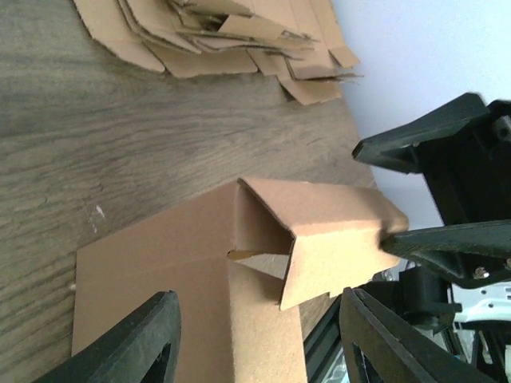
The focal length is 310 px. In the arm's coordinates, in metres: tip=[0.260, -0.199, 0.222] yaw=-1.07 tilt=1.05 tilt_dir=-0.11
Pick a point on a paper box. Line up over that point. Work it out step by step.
Paper box: pixel (242, 333)
Where the gripper would land: (63, 311)
Error right in the image ≈ 0.014 m
Error up in the image ≈ -0.009 m
Image right, in the arm's axes = (cos(yaw), sin(yaw)) = (cos(-1.07), sin(-1.07)) = (0.480, -0.877)
Image up, in the arm's axes = (-sin(yaw), cos(yaw)) = (0.877, 0.480)
Move = error right × image right + error up × image up = 0.014 × (0.480, -0.877) + (-0.009) × (0.877, 0.480) = (-0.001, -0.017) m
Target = tip + move = (0.260, -0.199) + (-0.001, -0.017) = (0.259, -0.216) m
Length of the move = √((-0.001)² + (-0.017)²) = 0.017 m
Lined up before moving (within 0.02 m)? 0.017 < 0.02, so yes
